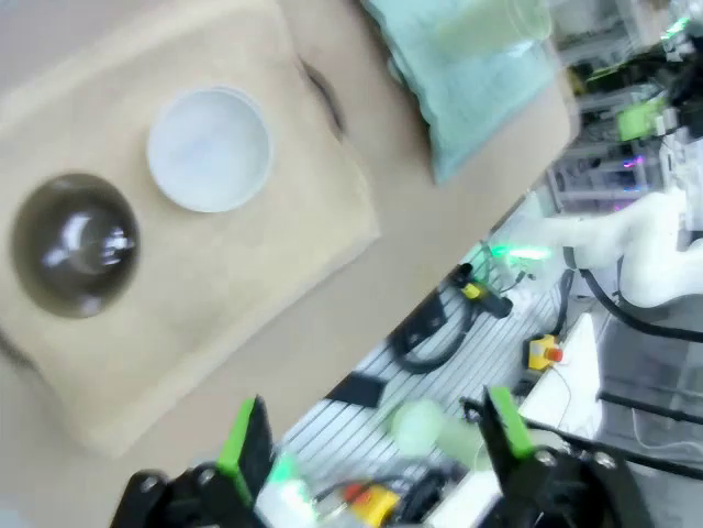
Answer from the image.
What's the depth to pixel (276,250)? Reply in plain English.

It's about 41.8 cm away.

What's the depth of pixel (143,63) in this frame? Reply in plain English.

The depth is 31.8 cm.

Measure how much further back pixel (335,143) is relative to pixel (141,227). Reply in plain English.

Roughly 9.9 cm.

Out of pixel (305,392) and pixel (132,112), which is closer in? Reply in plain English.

It looks like pixel (132,112) is nearer.

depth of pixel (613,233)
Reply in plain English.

That's 68.3 cm.

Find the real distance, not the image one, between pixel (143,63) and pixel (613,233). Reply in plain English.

Around 82.9 cm, point to point.

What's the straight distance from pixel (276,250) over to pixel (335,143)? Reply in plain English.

Estimated: 14.0 cm.

